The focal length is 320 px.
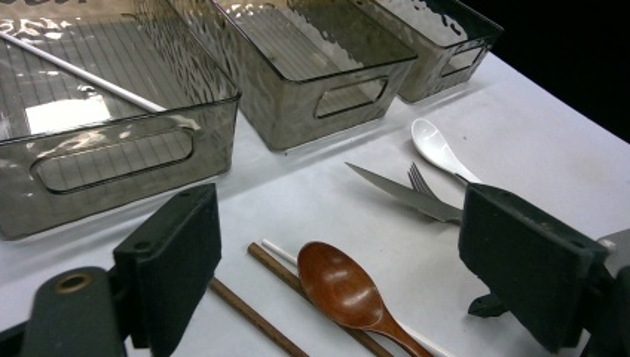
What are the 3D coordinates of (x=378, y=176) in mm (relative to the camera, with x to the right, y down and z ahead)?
(54, -2, 273)

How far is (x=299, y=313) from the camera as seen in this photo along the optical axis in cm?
20.7

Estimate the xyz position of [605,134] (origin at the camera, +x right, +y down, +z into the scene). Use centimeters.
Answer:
(41.9, -6.4, 46.0)

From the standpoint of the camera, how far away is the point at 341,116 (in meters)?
0.303

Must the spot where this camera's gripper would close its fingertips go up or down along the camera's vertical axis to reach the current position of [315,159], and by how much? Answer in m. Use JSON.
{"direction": "up", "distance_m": 0.025}

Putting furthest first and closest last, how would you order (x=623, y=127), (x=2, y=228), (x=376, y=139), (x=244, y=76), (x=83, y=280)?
1. (x=623, y=127)
2. (x=376, y=139)
3. (x=244, y=76)
4. (x=2, y=228)
5. (x=83, y=280)

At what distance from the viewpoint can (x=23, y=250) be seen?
190 mm

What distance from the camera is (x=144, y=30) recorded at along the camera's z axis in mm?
348

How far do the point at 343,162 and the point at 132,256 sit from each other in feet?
0.822

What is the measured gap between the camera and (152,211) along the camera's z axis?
0.738 feet

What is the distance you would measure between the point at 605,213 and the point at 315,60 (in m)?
0.370

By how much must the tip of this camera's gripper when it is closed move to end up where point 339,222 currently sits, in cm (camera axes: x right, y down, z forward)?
(1.0, 2.7, 14.5)

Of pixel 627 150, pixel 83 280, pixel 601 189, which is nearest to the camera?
pixel 83 280

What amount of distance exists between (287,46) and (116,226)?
291 millimetres

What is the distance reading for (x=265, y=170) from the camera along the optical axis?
274mm

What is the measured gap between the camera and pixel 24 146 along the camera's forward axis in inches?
6.00

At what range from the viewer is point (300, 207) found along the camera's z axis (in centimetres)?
25.9

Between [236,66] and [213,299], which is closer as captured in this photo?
[213,299]

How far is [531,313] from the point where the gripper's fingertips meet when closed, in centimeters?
6.1

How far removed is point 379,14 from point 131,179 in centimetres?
31.4

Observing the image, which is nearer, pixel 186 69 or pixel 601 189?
pixel 186 69

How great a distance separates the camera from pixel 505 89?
1.560ft

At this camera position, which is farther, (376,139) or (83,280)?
(376,139)

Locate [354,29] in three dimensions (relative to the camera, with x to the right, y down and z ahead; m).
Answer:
(0.044, -0.167, 0.357)

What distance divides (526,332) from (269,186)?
22.4cm

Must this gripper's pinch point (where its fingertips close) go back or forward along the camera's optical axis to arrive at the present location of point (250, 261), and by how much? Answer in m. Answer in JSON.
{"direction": "forward", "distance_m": 0.107}

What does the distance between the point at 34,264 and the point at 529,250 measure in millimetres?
244
